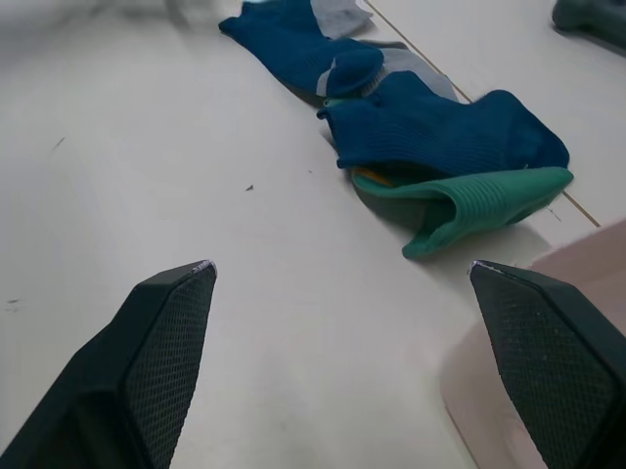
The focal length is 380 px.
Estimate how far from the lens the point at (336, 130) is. 33.3cm
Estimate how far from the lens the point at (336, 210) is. 31.8cm
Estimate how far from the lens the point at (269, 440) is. 20.7cm
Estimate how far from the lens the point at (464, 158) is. 28.8cm
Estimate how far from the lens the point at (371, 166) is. 31.3cm
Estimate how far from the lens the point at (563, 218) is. 33.6cm
